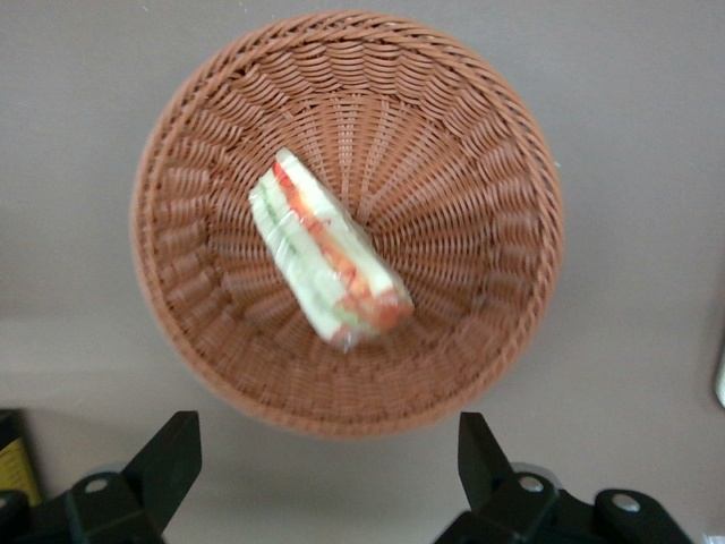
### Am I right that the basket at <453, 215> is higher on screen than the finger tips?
yes

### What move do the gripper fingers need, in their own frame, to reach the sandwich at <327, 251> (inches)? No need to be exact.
left by 0 inches, then up by 2 inches, then forward by 4 inches

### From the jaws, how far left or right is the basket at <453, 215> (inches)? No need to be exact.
right by 3 inches

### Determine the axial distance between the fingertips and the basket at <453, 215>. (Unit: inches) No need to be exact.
roughly 7 inches

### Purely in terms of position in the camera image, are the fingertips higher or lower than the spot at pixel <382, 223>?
lower

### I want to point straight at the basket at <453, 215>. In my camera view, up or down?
up

